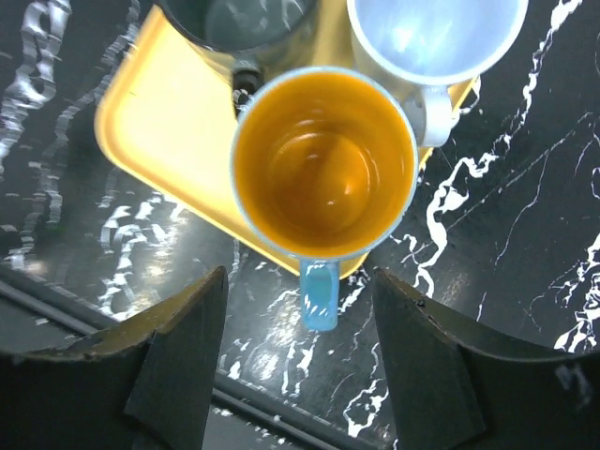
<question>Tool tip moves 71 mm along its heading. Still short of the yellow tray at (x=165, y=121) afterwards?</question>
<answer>Yes.</answer>
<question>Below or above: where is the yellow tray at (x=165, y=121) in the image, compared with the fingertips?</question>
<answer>Above.</answer>
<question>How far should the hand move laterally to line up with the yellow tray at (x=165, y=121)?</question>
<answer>101 mm to the left.</answer>
